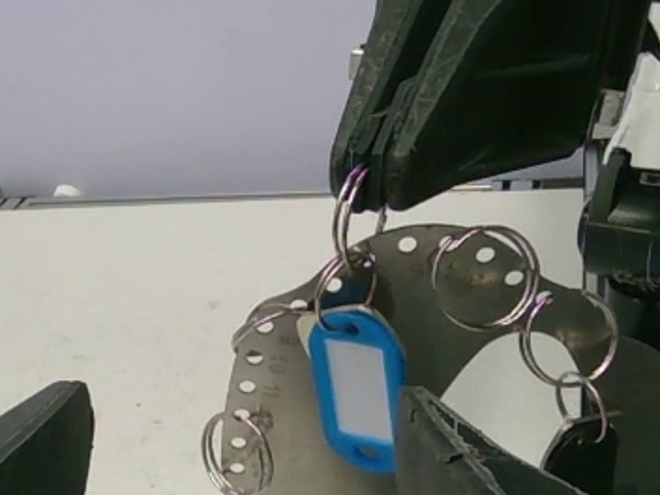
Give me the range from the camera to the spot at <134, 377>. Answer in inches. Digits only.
26.7
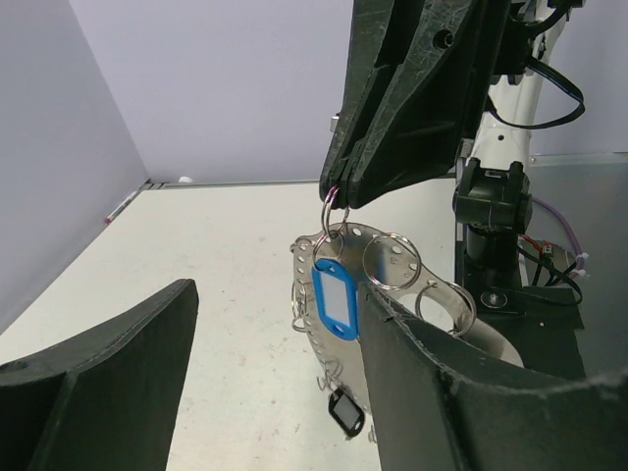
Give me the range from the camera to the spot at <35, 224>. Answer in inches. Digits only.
30.7
